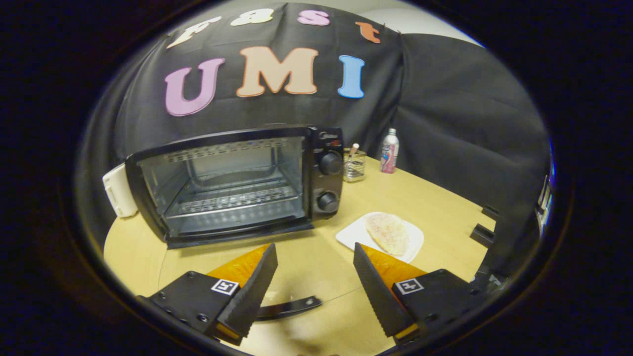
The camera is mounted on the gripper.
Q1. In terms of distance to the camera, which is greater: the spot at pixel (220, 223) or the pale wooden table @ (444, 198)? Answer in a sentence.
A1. Out of the spot at pixel (220, 223) and the pale wooden table @ (444, 198), the one further from the camera is the pale wooden table @ (444, 198).

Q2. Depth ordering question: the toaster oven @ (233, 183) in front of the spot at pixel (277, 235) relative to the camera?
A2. no

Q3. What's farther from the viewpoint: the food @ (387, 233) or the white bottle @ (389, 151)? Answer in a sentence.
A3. Of the food @ (387, 233) and the white bottle @ (389, 151), the more remote from the camera is the white bottle.

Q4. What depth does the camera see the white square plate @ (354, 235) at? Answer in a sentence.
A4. The z-distance from the camera to the white square plate @ (354, 235) is 0.275 metres.

